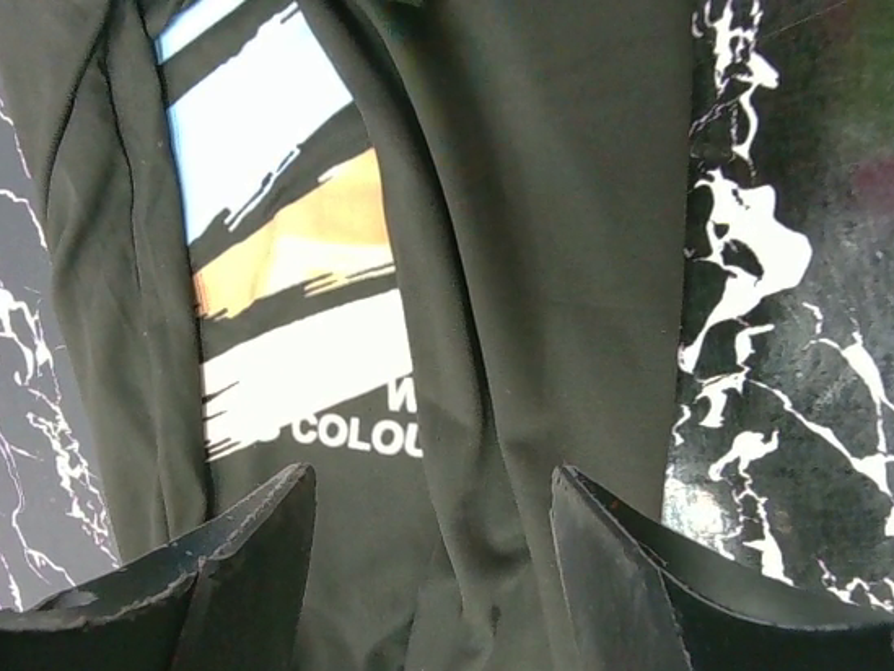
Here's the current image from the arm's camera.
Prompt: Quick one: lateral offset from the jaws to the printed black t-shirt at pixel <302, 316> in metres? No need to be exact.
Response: 0.05m to the left

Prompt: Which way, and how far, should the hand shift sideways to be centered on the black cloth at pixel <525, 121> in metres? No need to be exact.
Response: 0.03m to the right

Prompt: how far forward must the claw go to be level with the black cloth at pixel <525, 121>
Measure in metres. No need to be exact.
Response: ~0.11m

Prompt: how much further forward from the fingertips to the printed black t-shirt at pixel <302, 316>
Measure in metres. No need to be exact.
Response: ~0.10m

